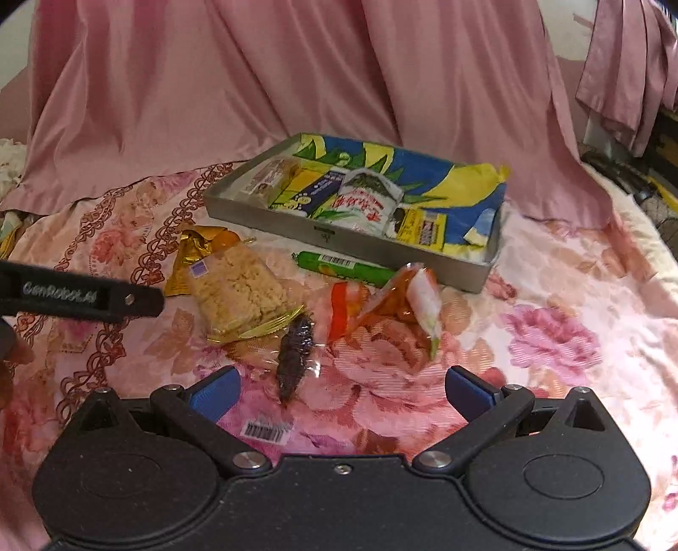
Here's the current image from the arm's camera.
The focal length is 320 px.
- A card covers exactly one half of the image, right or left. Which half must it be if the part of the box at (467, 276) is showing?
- left
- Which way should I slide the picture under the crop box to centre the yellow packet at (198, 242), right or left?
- right
